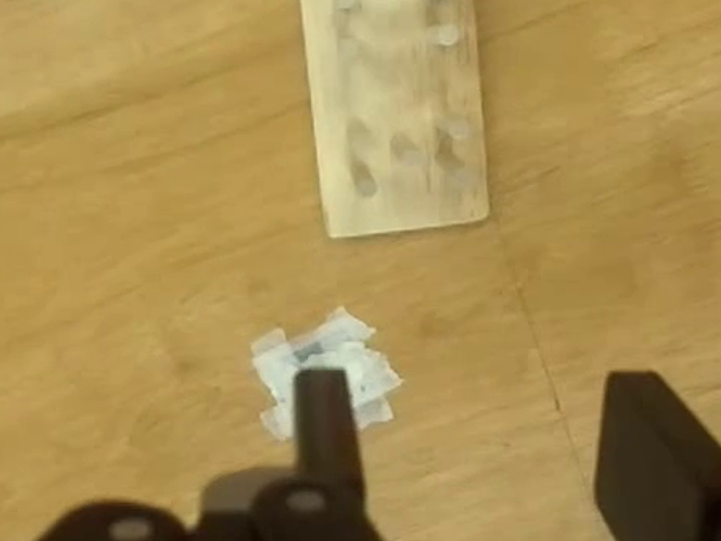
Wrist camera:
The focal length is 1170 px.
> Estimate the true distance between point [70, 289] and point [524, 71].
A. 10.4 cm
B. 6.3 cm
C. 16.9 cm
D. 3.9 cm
C
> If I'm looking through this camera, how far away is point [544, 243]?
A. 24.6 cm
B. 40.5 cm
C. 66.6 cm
B
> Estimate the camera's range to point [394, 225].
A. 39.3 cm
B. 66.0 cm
A
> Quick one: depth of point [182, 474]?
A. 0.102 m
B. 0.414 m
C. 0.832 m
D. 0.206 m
B
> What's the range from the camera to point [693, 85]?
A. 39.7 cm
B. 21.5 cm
A
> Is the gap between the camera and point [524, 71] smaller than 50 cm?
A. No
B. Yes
B
